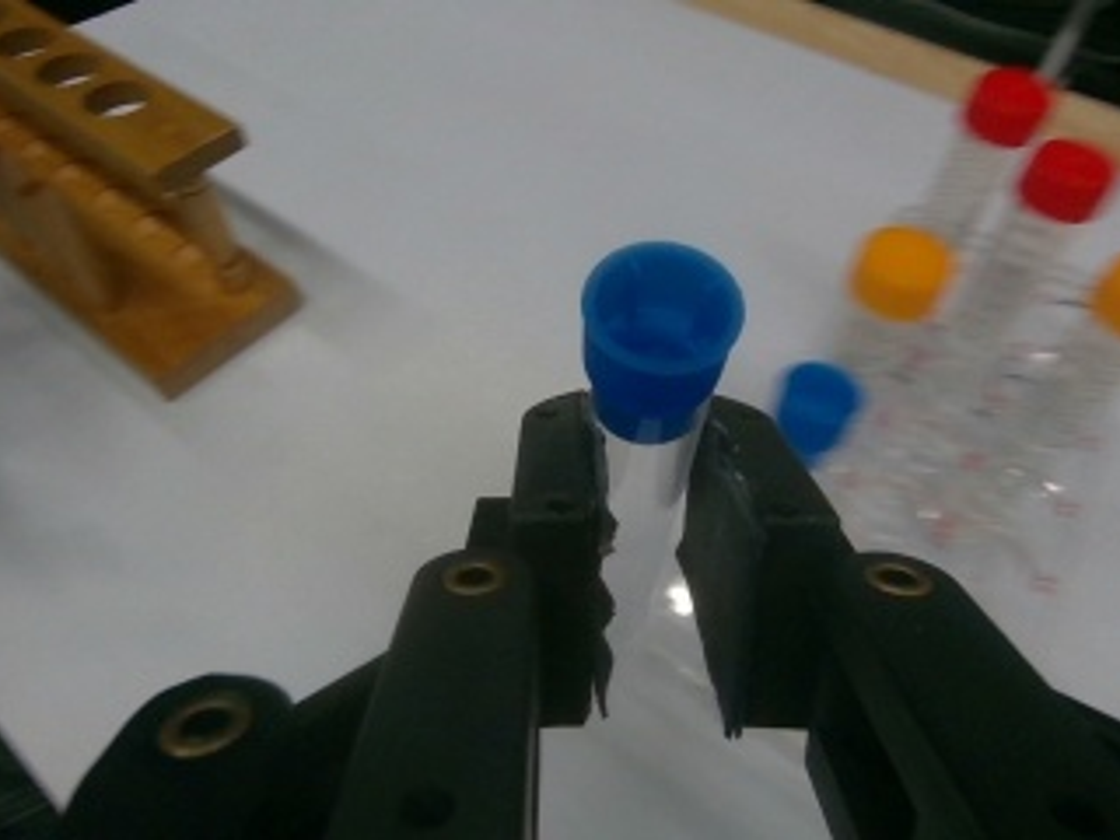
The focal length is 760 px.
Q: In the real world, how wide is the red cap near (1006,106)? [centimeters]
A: About 1.8 centimeters.
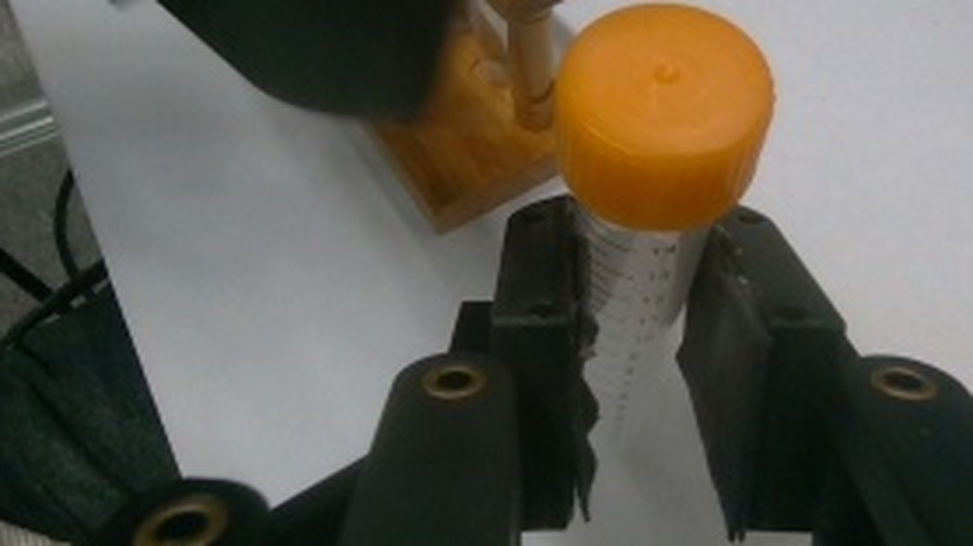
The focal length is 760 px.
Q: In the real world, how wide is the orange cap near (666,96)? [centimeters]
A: About 1.6 centimeters.
